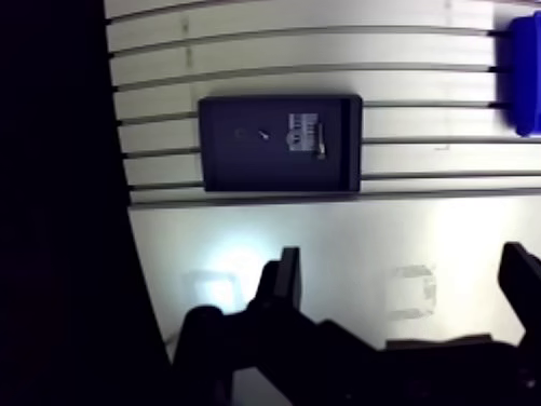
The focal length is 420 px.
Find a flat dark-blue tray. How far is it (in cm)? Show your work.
Position in the image: (237, 167)
Edge pixels: (200, 144), (361, 144)
Apparent span = 361 - 200 = 161 px
True span: about 21.0 cm
Distance = focal length * true span / apparent span = 420 * 21.0 / 161 = 54.8 cm
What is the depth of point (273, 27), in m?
0.49
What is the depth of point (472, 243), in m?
0.59
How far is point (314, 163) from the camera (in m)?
0.55
